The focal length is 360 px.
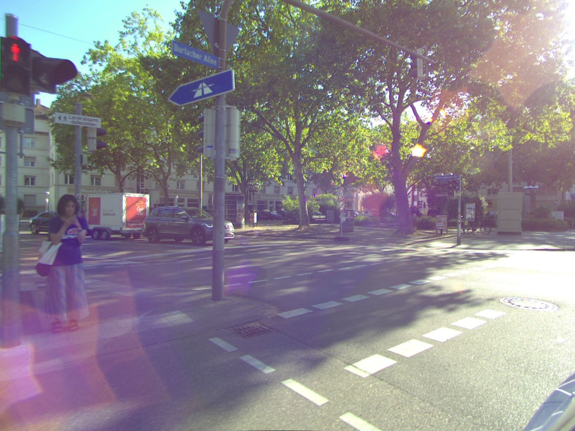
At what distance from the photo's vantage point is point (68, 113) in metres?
7.00

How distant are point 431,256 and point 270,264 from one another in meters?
5.23

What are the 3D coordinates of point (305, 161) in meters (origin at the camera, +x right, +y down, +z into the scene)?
(1.74, -5.10, 34.98)

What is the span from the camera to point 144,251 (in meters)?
12.8

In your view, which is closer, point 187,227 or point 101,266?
point 101,266

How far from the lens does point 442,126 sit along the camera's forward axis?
2592 centimetres

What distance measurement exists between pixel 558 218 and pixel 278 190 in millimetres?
54504

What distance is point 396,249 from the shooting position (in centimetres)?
1364

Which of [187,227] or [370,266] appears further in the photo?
[187,227]

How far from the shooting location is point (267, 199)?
7601 cm

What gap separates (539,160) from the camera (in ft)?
152

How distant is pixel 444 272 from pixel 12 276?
26.5 feet

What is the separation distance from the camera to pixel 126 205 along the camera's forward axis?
1777 centimetres

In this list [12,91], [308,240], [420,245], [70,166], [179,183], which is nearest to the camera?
[12,91]

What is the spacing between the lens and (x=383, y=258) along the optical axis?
1091 centimetres

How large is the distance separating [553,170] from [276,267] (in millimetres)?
54164

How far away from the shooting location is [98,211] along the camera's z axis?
60.6ft

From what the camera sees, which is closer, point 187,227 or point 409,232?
point 187,227

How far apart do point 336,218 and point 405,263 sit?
30058 mm

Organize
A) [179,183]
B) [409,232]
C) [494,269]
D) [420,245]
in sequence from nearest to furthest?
[494,269] → [420,245] → [409,232] → [179,183]

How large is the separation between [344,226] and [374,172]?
8.76 meters

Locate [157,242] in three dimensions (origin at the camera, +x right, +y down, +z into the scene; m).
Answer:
(-5.90, 1.17, 16.04)

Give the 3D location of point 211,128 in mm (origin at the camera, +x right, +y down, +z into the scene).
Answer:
(-1308, -1427, 6064)
